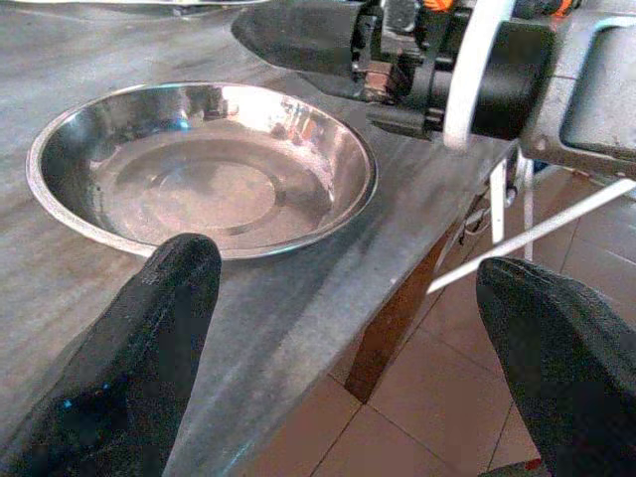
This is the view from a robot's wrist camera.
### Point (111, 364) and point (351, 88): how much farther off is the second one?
around 13.6 cm

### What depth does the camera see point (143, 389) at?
around 6.1 cm

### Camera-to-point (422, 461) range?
around 77.5 cm

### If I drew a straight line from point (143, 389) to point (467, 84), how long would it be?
around 13.7 cm

